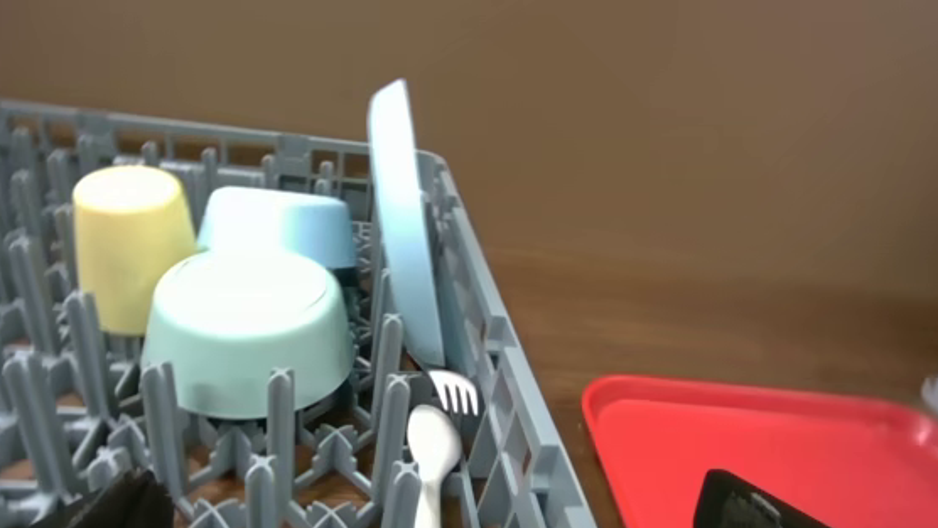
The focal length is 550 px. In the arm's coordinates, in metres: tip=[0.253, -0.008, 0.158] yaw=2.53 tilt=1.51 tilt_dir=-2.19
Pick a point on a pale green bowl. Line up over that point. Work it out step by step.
Pale green bowl: at (248, 317)
Going straight down, the gripper lands: below the image
Error right in the image: about -0.080 m
Error up in the image: about 0.164 m
Image right, in the arm's axes = (cos(yaw), sin(yaw)) = (cos(2.53), sin(2.53)) = (-0.819, 0.574)
Image up, in the arm's axes = (-sin(yaw), cos(yaw)) = (-0.574, -0.819)
Move = error right * image right + error up * image up = -0.080 * (-0.819, 0.574) + 0.164 * (-0.574, -0.819) = (-0.029, -0.180) m
Target = tip + move = (0.253, -0.008) + (-0.029, -0.180) = (0.224, -0.188) m
Distance to move = sqrt((-0.029)^2 + (-0.180)^2) = 0.182 m
Lined up to begin with (within 0.02 m)? 0.182 >= 0.02, so no
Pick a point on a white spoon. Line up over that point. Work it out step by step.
White spoon: at (431, 431)
Going straight down, the gripper lands: below the image
Error right in the image: about 0.020 m
Error up in the image: about 0.160 m
Image right, in the arm's axes = (cos(yaw), sin(yaw)) = (cos(2.53), sin(2.53)) = (-0.819, 0.574)
Image up, in the arm's axes = (-sin(yaw), cos(yaw)) = (-0.574, -0.819)
Move = error right * image right + error up * image up = 0.020 * (-0.819, 0.574) + 0.160 * (-0.574, -0.819) = (-0.108, -0.120) m
Target = tip + move = (0.253, -0.008) + (-0.108, -0.120) = (0.145, -0.128) m
Distance to move = sqrt((-0.108)^2 + (-0.120)^2) = 0.161 m
Lined up to begin with (within 0.02 m)? 0.161 >= 0.02, so no
